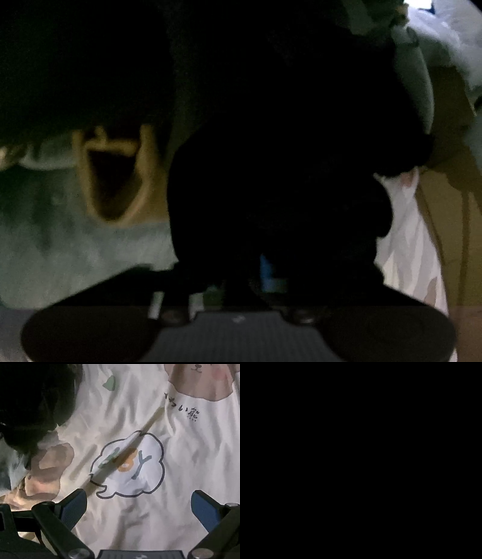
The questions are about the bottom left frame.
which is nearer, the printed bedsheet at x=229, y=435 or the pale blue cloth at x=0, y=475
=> printed bedsheet
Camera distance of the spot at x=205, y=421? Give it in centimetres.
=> 34.1
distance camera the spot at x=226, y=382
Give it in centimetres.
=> 35.3
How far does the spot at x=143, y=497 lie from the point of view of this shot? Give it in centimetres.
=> 33.1
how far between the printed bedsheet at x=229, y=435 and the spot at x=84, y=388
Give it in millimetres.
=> 364
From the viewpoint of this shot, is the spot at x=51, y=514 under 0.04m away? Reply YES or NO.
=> NO
